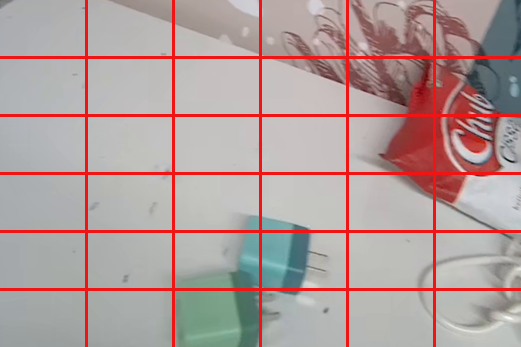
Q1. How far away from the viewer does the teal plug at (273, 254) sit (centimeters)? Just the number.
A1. 34.4

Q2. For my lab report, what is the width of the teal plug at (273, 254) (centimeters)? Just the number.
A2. 5.0

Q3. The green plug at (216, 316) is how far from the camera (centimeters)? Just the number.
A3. 29.8

